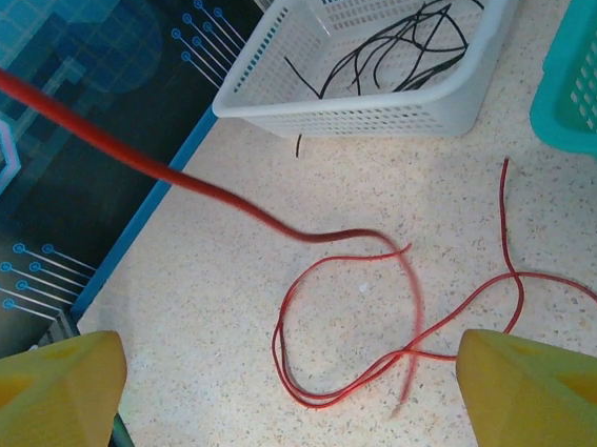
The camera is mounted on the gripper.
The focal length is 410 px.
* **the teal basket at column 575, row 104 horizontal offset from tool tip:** 19 cm right
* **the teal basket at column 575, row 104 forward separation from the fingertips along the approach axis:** 20 cm
